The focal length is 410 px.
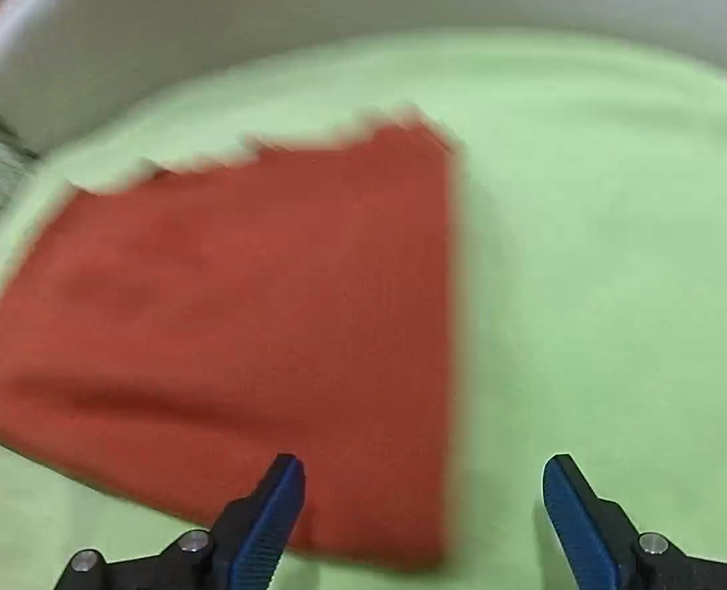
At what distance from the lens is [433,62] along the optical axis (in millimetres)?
335

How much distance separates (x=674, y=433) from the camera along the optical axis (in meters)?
0.124

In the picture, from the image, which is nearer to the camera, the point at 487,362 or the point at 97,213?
the point at 487,362

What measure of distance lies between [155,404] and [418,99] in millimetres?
289

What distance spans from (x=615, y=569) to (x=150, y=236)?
30.1 cm

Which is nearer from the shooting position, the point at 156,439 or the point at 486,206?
the point at 156,439

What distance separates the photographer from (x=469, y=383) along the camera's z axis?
0.527 feet

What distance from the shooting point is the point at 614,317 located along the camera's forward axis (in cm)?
16.4

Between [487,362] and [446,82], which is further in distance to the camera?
[446,82]

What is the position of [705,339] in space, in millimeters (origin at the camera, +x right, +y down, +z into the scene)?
(160, 15, 144)

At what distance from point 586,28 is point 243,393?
421 mm

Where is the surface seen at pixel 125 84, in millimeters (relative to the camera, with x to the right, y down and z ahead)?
(-316, -285, 420)

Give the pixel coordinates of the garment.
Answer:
(254, 327)

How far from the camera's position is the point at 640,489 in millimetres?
115

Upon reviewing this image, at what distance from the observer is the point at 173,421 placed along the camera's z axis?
16.5 cm

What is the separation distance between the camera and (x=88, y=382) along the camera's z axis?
0.186m

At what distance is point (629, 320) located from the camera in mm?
161

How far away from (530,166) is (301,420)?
20.5 centimetres
